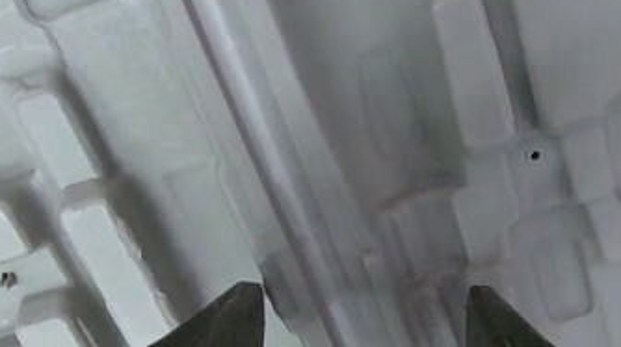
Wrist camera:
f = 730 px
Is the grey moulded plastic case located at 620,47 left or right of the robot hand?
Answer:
right
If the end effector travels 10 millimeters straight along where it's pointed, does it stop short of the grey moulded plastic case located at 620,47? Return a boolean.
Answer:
true
